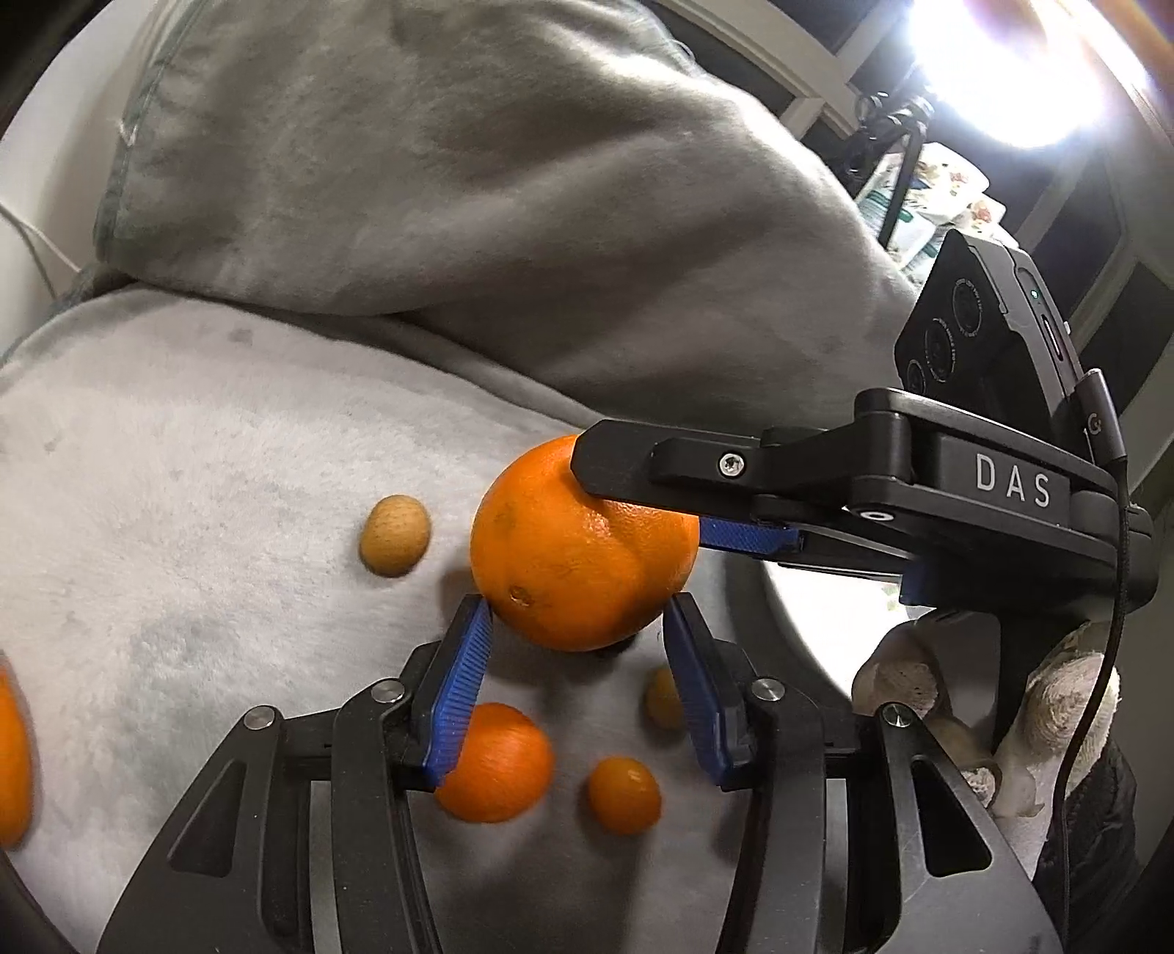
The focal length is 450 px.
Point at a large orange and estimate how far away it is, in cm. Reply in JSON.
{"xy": [580, 543], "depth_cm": 10.7}
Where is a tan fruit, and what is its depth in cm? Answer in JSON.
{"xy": [395, 536], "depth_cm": 14.0}
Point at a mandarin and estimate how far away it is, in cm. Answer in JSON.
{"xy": [495, 763], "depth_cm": 9.8}
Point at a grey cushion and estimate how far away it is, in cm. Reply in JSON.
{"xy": [440, 183], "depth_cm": 15.6}
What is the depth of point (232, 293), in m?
0.170
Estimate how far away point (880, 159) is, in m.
0.215
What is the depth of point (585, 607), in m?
0.109
